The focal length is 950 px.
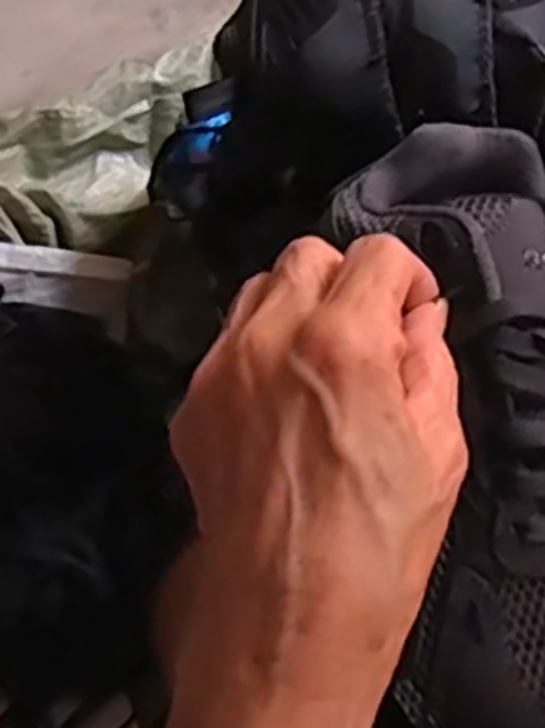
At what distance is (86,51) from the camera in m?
0.920

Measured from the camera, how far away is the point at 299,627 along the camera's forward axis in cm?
22.8

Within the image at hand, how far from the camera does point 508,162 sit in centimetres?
37.0

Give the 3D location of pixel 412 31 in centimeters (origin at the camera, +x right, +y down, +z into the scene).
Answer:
(6.8, -16.1, 44.3)

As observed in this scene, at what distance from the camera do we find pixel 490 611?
11.79 inches

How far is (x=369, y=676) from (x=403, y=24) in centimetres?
32.2

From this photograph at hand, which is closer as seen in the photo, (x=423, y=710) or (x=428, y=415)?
(x=428, y=415)

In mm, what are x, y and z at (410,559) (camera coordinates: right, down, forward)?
(34, 48, 237)

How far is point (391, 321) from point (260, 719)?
0.329 feet

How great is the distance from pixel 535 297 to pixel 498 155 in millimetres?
91

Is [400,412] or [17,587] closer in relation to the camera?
[400,412]

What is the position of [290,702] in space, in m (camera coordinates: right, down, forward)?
(0.005, 0.077, 0.228)

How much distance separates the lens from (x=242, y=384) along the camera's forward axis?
0.812 ft

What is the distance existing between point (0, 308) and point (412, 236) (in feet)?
1.690

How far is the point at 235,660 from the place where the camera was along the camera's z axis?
0.780 feet

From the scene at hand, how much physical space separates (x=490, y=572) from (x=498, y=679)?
31 mm

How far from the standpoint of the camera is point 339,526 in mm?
232

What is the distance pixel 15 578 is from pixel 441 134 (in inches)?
18.47

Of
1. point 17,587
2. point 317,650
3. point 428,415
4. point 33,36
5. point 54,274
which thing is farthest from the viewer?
point 33,36

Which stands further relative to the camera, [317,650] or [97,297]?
[97,297]

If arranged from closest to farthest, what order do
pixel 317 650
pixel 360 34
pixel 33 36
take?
pixel 317 650 < pixel 360 34 < pixel 33 36

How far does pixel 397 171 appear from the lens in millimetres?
356

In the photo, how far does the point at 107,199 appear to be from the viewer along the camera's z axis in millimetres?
805
